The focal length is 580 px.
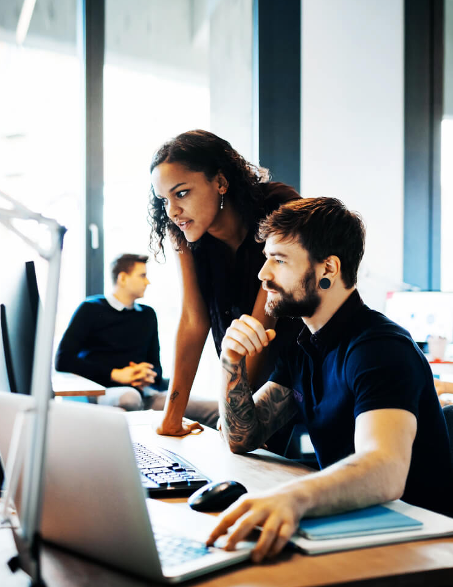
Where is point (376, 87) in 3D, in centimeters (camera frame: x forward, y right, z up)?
(381, 99, 135)

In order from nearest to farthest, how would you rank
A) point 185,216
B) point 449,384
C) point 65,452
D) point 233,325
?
1. point 65,452
2. point 233,325
3. point 185,216
4. point 449,384

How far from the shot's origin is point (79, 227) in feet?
10.9

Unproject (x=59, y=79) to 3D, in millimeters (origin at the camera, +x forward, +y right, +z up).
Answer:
(3297, -947, 1217)

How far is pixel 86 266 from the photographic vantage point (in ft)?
11.0

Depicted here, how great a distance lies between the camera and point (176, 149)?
1536 millimetres

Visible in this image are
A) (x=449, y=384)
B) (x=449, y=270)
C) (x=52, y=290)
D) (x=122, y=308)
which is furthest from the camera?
(x=449, y=270)

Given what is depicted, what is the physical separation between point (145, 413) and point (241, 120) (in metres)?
2.41

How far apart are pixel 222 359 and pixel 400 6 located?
139 inches

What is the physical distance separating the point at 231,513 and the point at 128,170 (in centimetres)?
296

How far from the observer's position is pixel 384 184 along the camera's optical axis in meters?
3.81

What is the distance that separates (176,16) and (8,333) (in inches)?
125

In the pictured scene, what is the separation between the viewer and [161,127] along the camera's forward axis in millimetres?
3524

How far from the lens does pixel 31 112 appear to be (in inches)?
127

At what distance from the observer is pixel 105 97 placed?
3380mm

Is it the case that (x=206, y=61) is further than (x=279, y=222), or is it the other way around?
(x=206, y=61)

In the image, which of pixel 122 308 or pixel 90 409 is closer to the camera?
pixel 90 409

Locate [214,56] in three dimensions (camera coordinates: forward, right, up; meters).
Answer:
(3.59, -0.07, 1.47)

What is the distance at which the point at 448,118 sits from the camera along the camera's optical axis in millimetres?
4139

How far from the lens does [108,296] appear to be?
10.6ft

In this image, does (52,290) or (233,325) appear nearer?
(52,290)

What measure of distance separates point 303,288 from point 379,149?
2.87 meters

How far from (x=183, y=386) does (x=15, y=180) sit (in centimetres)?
214
